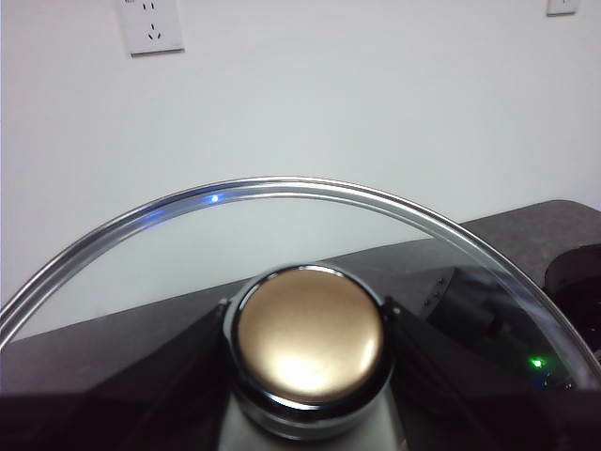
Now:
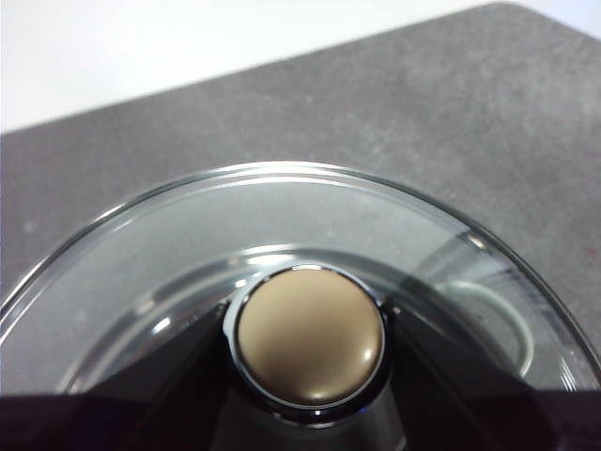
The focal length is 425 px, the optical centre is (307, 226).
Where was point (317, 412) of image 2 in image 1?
moved
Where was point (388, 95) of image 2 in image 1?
hidden
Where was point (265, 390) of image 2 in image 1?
moved
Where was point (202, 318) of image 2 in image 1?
on the gripper
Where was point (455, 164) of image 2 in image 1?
hidden
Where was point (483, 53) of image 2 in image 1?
[543, 239]
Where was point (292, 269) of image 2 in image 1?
moved
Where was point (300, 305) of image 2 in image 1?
moved
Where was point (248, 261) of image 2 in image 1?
hidden
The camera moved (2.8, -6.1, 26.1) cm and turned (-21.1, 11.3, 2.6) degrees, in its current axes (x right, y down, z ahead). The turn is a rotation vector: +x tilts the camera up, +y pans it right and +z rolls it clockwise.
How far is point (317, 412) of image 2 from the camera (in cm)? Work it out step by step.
Match in image 1: it moved, so can't triangulate
Estimated depth ≈ 9.1 cm
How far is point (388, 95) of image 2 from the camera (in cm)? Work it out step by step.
Match in image 1: hidden, so can't triangulate
Estimated depth ≈ 64.9 cm
